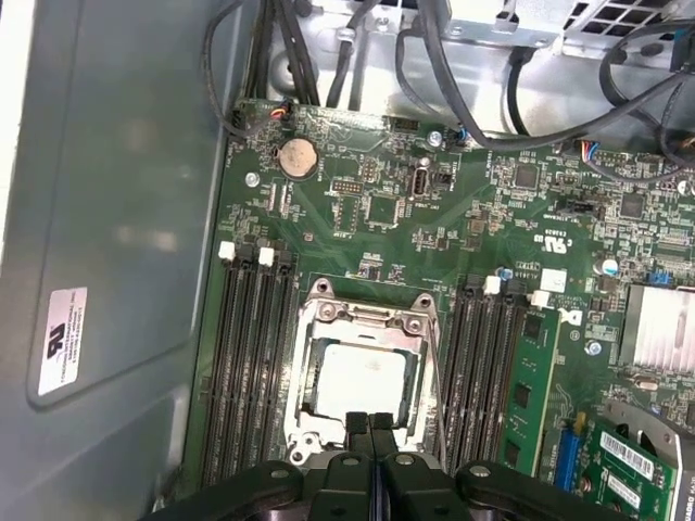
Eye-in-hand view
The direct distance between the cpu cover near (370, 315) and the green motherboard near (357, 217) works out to 53 mm.
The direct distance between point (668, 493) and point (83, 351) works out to 216 mm.
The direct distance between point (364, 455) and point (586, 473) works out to 155 mm.
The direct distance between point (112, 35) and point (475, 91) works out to 187 mm.
